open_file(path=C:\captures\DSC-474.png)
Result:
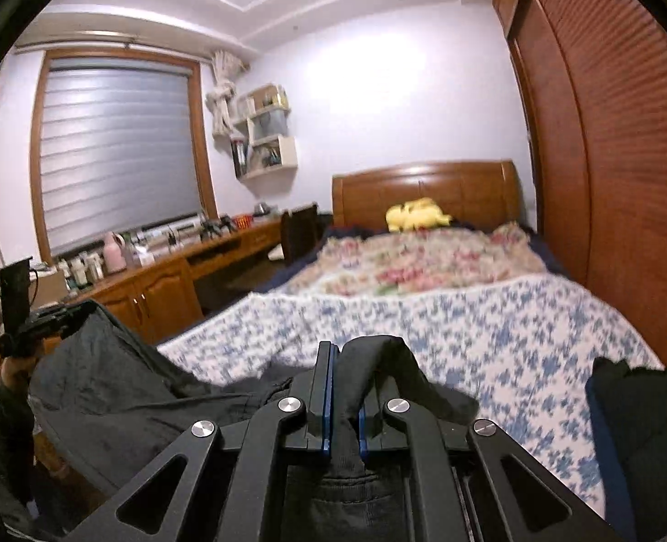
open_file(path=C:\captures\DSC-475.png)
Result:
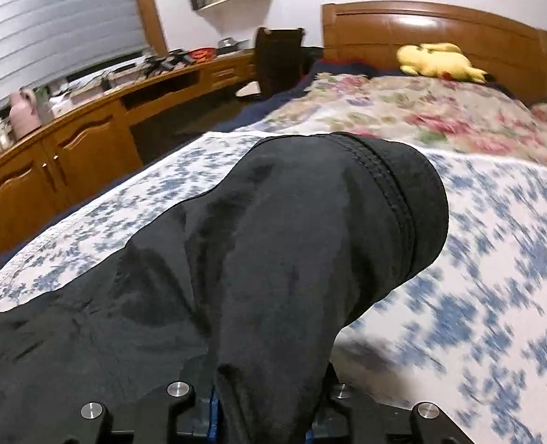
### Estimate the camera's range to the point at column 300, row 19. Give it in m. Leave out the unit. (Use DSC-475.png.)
1.56

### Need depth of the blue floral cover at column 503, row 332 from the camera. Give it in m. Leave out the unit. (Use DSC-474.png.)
0.66

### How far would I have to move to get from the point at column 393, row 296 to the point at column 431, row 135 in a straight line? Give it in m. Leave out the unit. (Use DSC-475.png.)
0.54

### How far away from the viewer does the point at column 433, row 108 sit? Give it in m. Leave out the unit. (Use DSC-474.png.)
1.78

